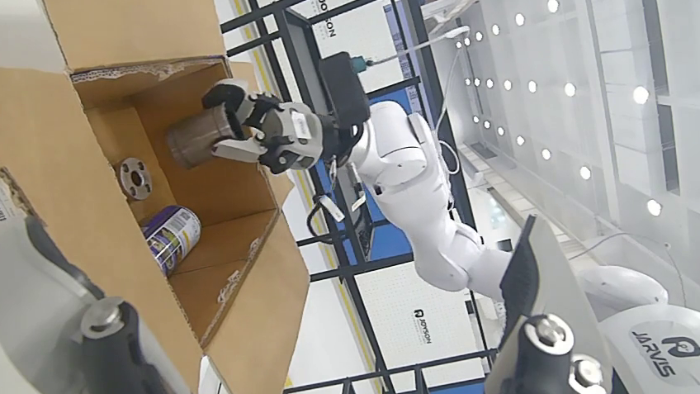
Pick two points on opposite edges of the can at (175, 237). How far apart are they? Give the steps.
Real size ≈ 6.2 cm
Endpoints: (157, 214), (187, 253)
Size in pixels = √((187 − 157)² + (253 − 214)²) = 49 px
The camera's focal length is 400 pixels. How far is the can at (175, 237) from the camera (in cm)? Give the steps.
Distance from the camera = focal length × real size / size in pixels = 400 × 6.2 / 49 = 50.6 cm
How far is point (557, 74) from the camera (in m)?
5.219
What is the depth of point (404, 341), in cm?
369.9
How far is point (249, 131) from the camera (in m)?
0.496
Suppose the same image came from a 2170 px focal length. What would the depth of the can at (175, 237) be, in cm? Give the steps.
Distance from the camera = focal length × real size / size in pixels = 2170 × 6.2 / 49 = 274.6 cm
